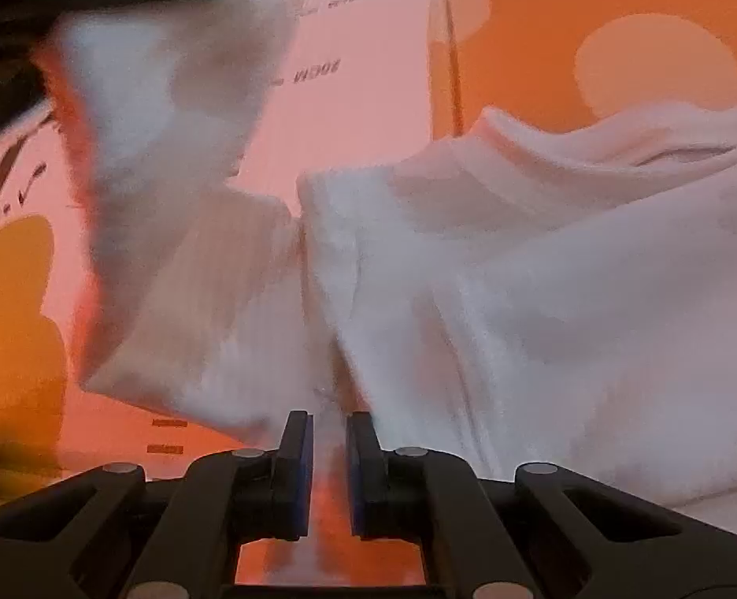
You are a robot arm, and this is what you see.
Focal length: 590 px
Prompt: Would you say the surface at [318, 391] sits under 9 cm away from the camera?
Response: no

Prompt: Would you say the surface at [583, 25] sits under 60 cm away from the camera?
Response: yes

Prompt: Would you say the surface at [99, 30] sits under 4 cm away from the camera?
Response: no

